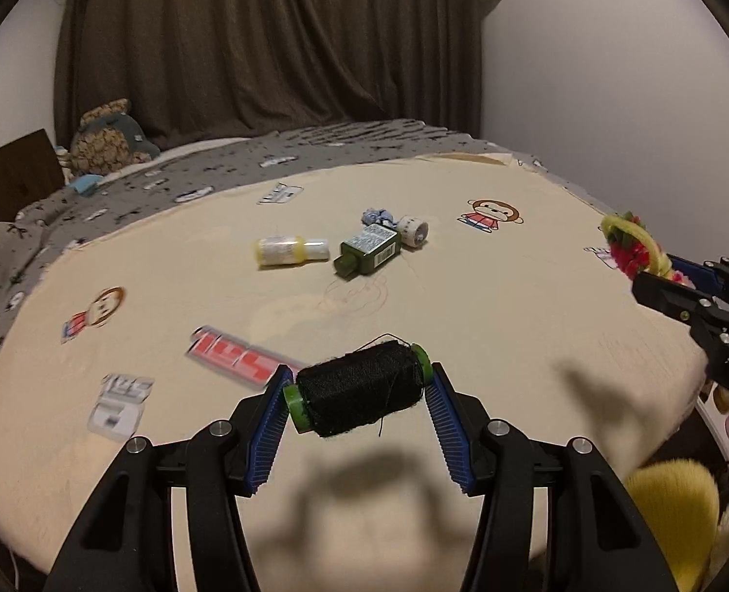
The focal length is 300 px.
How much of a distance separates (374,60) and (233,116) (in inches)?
31.77

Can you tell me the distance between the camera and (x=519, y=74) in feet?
3.82

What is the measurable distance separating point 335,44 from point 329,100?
32.7 cm

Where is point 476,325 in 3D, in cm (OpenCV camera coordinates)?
(9.6, 2.5, 24.4)

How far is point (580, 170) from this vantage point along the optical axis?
107.7 cm

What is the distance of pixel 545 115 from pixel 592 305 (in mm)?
1481

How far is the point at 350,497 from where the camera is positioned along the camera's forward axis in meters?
0.14

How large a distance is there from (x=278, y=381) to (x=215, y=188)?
592 millimetres

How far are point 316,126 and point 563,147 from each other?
1.22 metres

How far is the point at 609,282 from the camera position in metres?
0.27

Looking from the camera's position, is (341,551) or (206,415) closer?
(341,551)

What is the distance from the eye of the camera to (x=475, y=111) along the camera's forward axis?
1492 mm

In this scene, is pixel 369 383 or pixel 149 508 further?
pixel 369 383

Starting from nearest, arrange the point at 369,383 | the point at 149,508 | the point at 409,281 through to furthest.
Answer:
the point at 149,508
the point at 369,383
the point at 409,281

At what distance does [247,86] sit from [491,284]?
147.3cm

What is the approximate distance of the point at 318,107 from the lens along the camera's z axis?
1.29 metres

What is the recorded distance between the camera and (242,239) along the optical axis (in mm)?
378

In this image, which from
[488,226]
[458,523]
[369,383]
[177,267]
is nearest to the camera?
[369,383]

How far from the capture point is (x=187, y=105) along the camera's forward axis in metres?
1.11

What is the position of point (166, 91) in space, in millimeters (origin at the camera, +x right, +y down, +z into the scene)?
(-1019, -1057, 1016)

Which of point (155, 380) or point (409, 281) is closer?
point (155, 380)

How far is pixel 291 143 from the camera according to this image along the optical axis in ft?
2.76

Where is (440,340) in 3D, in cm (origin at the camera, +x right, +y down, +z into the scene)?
(6.1, 3.5, 23.4)
